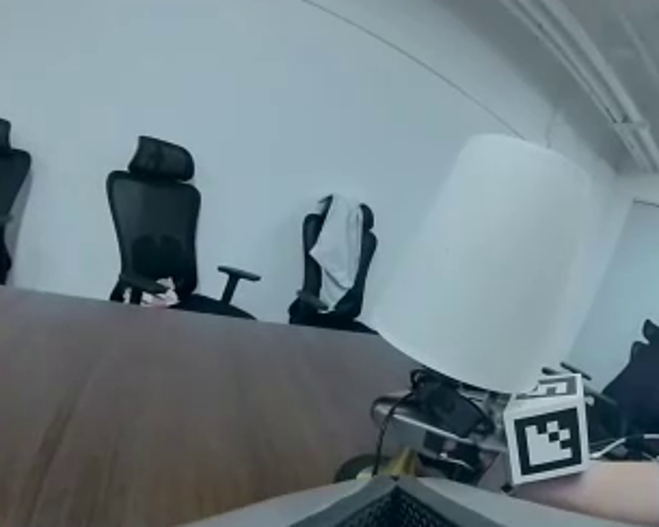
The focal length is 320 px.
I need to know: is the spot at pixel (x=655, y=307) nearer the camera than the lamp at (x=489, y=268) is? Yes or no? No
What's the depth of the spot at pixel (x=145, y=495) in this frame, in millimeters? 255 mm
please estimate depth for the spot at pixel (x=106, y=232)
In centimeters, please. 163.0 cm
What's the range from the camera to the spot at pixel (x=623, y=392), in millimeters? 1351 mm
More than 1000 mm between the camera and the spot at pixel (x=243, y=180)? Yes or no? Yes
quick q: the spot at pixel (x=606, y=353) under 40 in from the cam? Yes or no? No
